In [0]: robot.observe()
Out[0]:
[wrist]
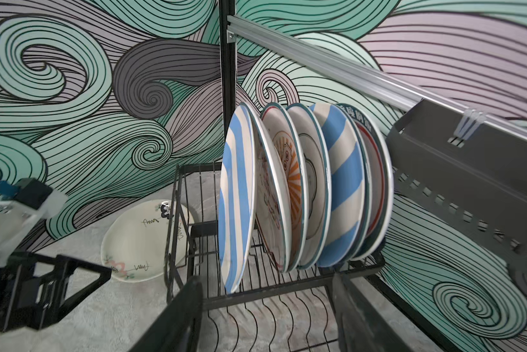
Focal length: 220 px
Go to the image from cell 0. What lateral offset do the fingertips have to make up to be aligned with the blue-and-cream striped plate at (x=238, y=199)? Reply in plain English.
That's 0.027 m to the left.
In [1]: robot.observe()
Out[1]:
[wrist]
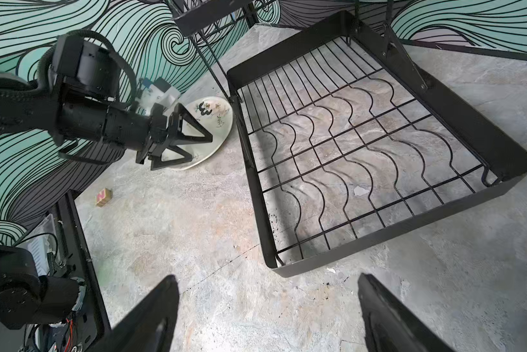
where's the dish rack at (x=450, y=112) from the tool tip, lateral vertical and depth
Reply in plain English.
To get to the dish rack at (x=450, y=112): 0.235 m to the right, 0.017 m up and 0.208 m forward.
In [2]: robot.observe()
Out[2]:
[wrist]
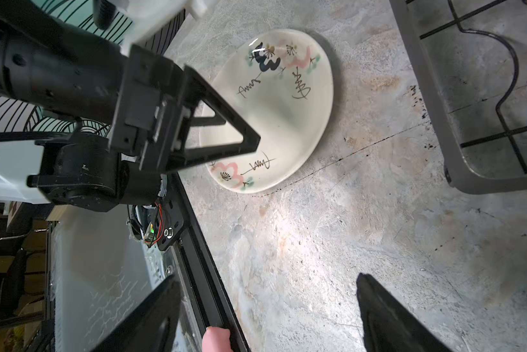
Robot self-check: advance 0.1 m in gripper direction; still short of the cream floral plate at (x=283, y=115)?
yes
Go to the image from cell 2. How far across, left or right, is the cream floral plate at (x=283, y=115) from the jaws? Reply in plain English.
My estimate is 0.024 m to the right.
